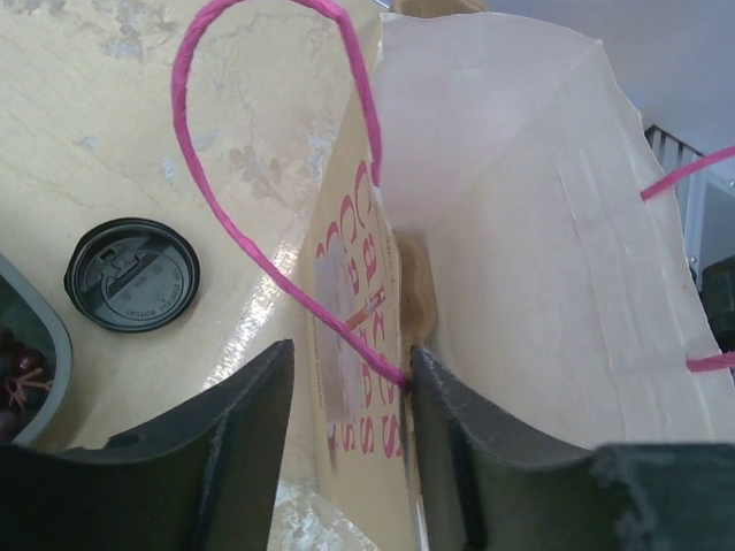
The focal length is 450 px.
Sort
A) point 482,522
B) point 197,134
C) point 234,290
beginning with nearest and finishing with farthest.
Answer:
point 482,522
point 234,290
point 197,134

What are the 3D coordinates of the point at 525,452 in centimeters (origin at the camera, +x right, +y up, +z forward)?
(2.3, -2.6, 6.4)

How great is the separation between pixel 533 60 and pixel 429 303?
220 millimetres

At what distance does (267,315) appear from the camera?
0.392 meters

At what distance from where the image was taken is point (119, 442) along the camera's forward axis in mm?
72

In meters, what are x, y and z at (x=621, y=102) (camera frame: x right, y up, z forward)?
(0.120, 0.081, 0.208)

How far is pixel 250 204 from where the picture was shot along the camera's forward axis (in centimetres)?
42.0

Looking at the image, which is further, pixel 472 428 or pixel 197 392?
pixel 197 392

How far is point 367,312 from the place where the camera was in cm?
18.8

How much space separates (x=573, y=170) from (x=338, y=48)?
36.7 centimetres

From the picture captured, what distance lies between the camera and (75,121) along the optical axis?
0.400 m

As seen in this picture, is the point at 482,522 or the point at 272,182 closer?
the point at 482,522

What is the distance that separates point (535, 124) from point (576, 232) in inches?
2.65

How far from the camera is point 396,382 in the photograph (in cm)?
15.4

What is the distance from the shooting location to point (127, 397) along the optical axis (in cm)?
34.3

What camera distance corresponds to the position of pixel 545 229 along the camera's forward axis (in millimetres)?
258

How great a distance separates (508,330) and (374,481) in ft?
0.479

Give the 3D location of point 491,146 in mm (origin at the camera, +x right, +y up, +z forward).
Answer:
(78, 81, 281)

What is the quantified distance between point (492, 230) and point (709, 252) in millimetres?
439

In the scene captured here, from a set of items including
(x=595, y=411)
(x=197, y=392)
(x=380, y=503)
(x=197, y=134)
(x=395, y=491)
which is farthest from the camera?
(x=197, y=134)

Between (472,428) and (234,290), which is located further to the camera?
(234,290)

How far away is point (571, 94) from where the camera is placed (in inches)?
8.97

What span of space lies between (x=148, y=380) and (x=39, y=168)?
0.204 metres
